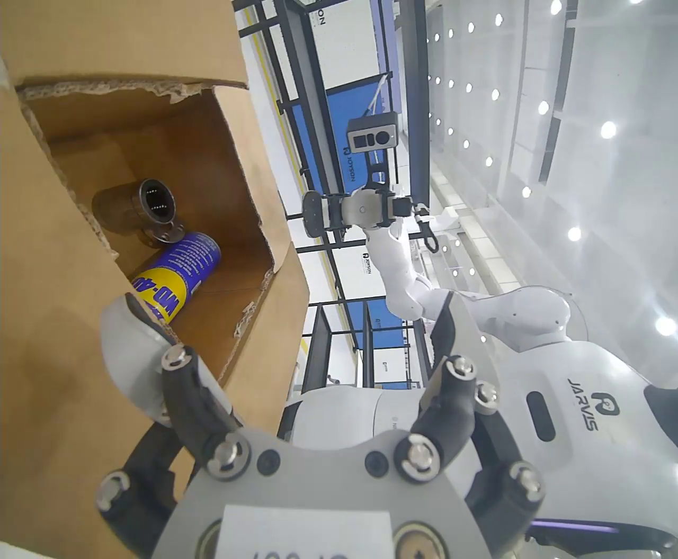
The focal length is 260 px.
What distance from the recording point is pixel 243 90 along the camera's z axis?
31.5 centimetres

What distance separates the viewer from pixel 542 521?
0.275 m

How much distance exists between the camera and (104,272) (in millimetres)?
134

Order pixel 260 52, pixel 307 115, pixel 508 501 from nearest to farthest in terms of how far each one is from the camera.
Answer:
pixel 508 501, pixel 307 115, pixel 260 52

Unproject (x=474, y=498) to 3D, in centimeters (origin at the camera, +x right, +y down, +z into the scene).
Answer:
(4.2, 5.9, 6.6)

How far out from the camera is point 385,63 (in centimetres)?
222.6

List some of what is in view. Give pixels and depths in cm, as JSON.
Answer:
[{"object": "can", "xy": [174, 277], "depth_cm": 29.4}]

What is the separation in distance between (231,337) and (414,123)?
90.1 centimetres

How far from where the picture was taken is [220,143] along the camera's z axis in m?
0.306

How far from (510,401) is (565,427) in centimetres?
7.7

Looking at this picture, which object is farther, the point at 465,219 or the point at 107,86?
the point at 465,219

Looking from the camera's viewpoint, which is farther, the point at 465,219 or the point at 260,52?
the point at 465,219

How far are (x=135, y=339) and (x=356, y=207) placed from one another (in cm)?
31.4

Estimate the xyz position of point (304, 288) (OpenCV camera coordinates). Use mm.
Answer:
(-35, 7, 467)

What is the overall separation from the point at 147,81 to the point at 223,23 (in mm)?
174

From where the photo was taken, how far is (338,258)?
11.420 ft

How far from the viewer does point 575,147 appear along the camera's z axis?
11.322ft

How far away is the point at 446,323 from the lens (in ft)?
0.361
